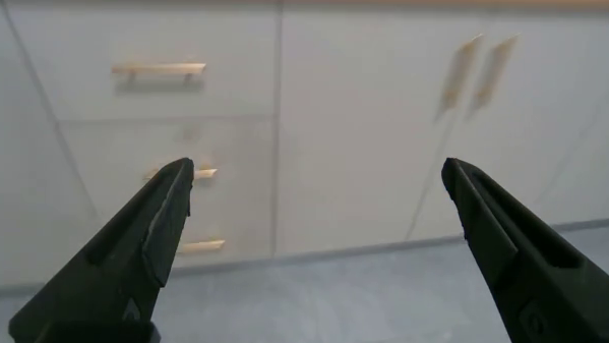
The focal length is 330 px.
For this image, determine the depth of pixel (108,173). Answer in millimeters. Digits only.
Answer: 693
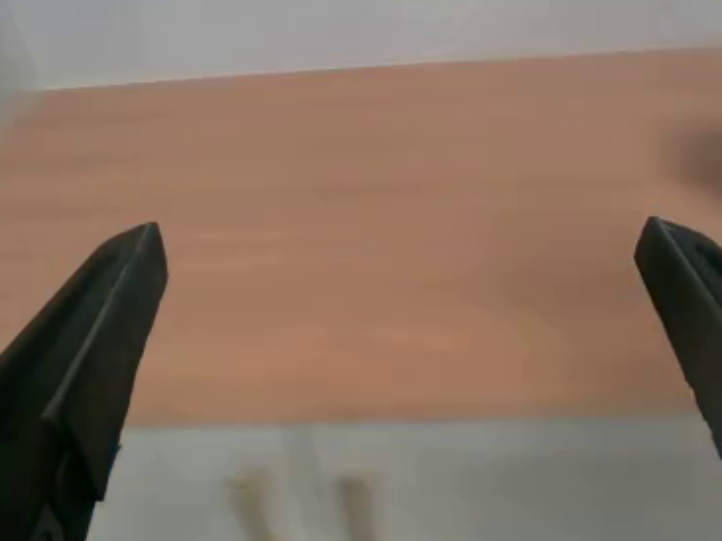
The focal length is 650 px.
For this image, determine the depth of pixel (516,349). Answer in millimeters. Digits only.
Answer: 422
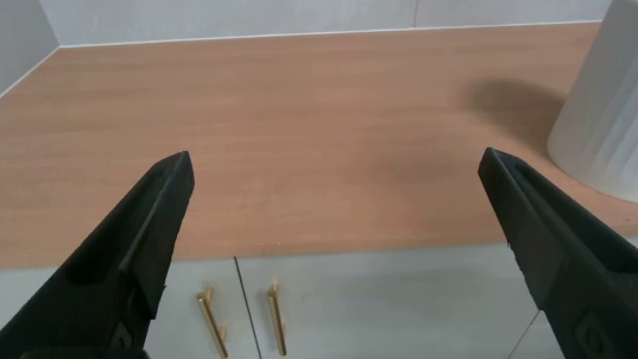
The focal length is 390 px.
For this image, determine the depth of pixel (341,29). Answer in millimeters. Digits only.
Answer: 866
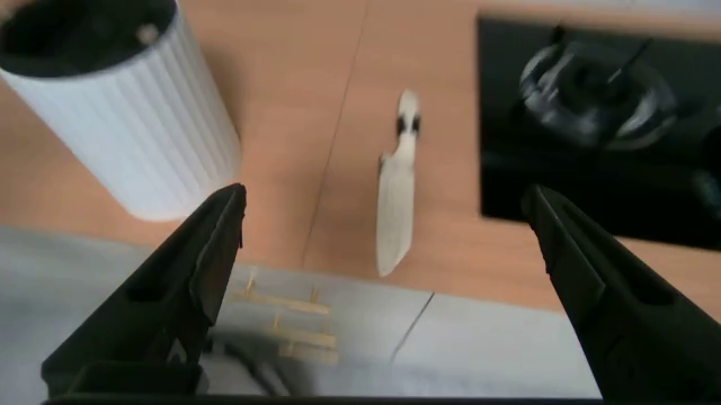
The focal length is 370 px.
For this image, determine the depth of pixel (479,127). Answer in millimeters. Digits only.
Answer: 520
